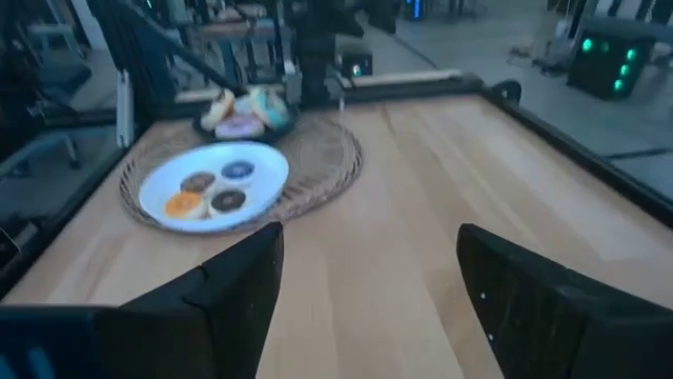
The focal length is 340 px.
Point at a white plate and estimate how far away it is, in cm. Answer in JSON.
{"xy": [211, 157], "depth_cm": 53.0}
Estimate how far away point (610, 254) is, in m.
0.353
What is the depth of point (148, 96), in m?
0.710
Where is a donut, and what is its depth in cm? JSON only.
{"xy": [185, 206], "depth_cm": 40.9}
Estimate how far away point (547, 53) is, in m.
4.023
